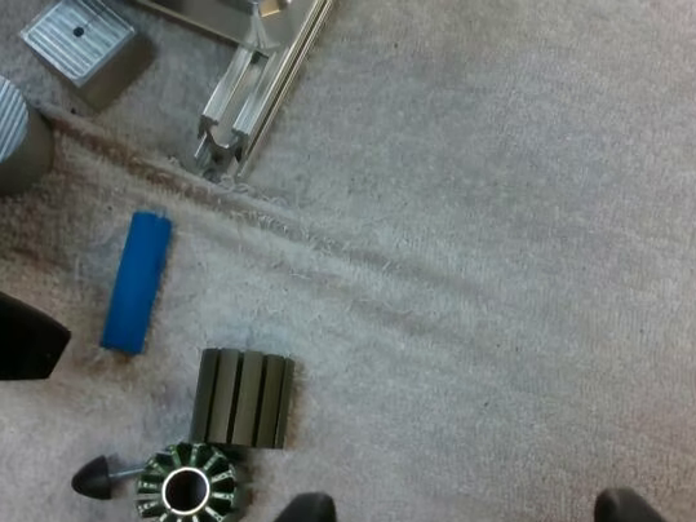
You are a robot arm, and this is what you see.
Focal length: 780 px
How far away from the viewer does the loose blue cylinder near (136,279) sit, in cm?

35.8 centimeters.

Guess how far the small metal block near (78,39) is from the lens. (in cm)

36.4 centimeters.

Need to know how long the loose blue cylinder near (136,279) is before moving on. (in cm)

6.6 centimeters.

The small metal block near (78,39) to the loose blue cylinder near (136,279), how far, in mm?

115 millimeters.

